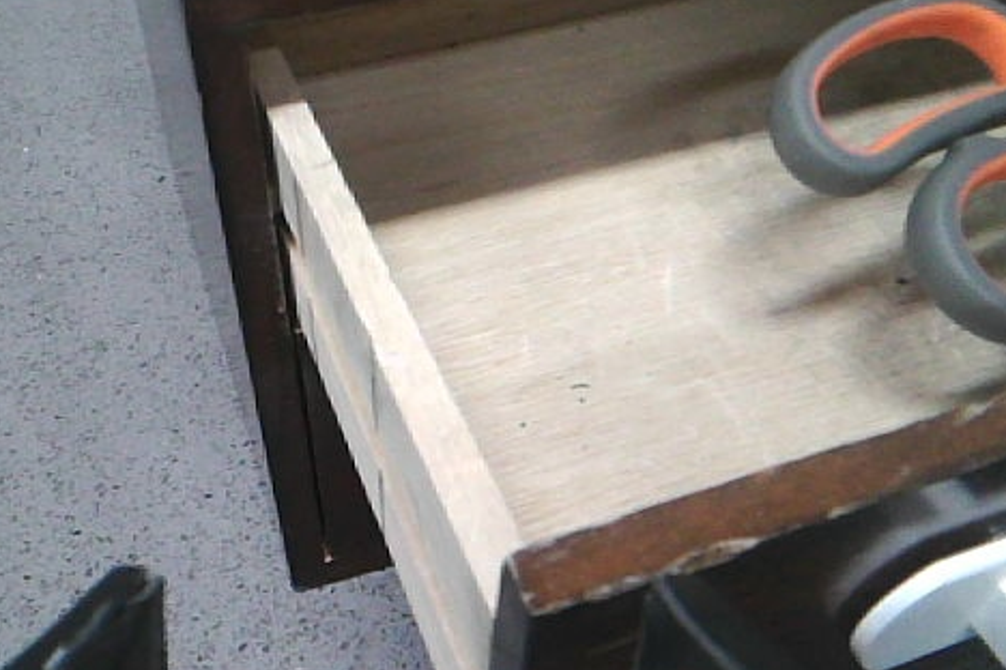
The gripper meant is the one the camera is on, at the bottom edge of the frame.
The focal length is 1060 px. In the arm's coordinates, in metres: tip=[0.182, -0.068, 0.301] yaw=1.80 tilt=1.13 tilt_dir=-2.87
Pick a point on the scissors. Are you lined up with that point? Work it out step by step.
Scissors: pixel (964, 129)
Where the gripper would land, going straight down: below the picture
Gap right in the picture ≈ 0.116 m
Gap up in the picture ≈ 0.131 m
Picture right, in the arm's axes = (cos(yaw), sin(yaw)) = (cos(1.80), sin(1.80)) = (-0.227, 0.974)
Picture up, in the arm's axes = (-sin(yaw), cos(yaw)) = (-0.974, -0.227)
Move = gap right × picture right + gap up × picture up = 0.116 × (-0.227, 0.974) + 0.131 × (-0.974, -0.227) = (-0.154, 0.083) m
New position = tip + move = (0.182, -0.068) + (-0.154, 0.083) = (0.028, 0.015) m
Distance to move = √((-0.154)² + 0.083²) = 0.175 m
Lined up (within 0.02 m)? 0.175 ≥ 0.02, so no
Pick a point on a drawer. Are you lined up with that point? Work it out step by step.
Drawer: pixel (618, 301)
Where the gripper would land, going straight down: below the picture
Gap right in the picture ≈ 0.050 m
Gap up in the picture ≈ 0.134 m
Picture right, in the arm's axes = (cos(yaw), sin(yaw)) = (cos(1.80), sin(1.80)) = (-0.227, 0.974)
Picture up, in the arm's axes = (-sin(yaw), cos(yaw)) = (-0.974, -0.227)
Move = gap right × picture right + gap up × picture up = 0.050 × (-0.227, 0.974) + 0.134 × (-0.974, -0.227) = (-0.142, 0.018) m
New position = tip + move = (0.182, -0.068) + (-0.142, 0.018) = (0.040, -0.050) m
Distance to move = √((-0.142)² + 0.018²) = 0.143 m
Lined up (within 0.02 m)? 0.143 ≥ 0.02, so no
